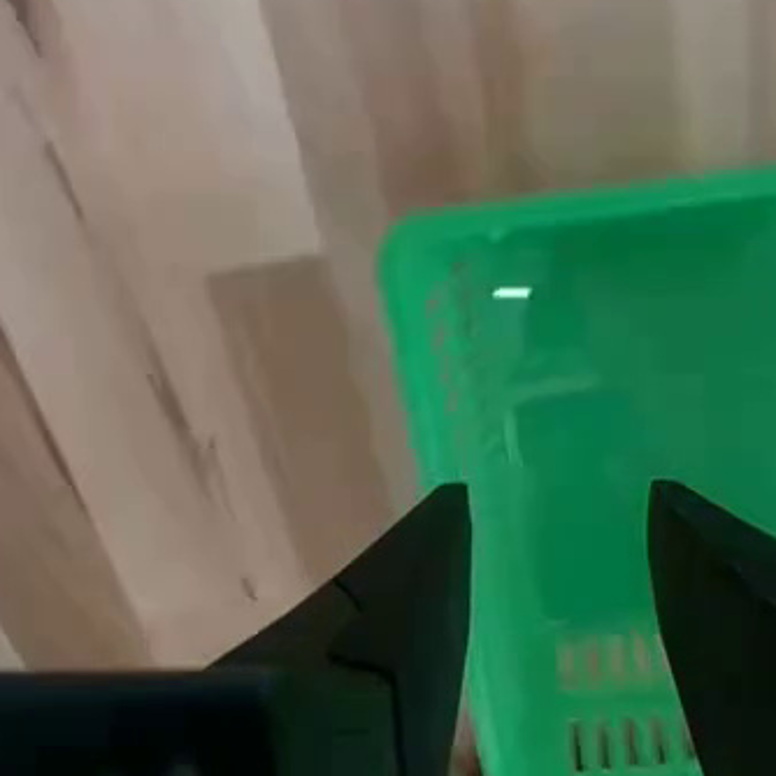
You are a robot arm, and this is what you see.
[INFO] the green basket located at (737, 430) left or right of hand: right
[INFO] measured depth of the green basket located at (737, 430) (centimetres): 20.5
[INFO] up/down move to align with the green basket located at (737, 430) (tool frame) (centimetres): 2.7 down
